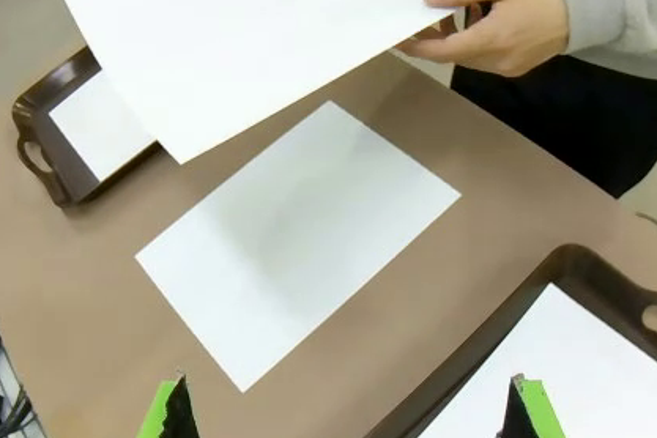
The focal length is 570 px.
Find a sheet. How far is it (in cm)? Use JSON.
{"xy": [304, 224], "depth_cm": 59.1}
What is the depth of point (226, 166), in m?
0.650
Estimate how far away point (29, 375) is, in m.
0.545
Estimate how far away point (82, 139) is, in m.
0.711
